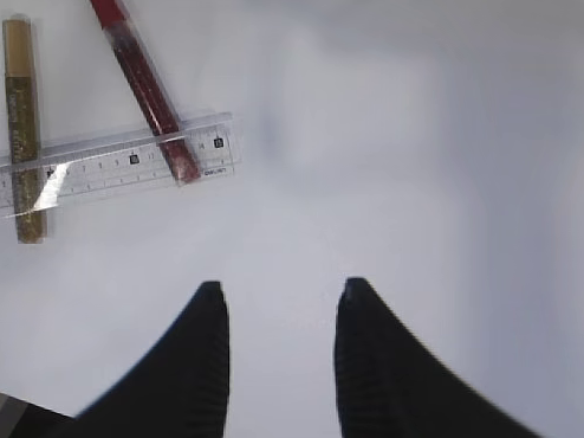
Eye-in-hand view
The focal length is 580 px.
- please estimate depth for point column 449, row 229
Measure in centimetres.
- Around 32.4 centimetres
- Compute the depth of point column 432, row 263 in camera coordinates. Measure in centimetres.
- Around 32.9 centimetres
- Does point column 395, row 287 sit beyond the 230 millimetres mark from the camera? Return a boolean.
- True
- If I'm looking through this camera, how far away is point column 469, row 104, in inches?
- Around 12.2 inches
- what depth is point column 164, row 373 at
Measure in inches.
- Around 3.3 inches
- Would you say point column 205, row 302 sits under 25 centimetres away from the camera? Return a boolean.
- True
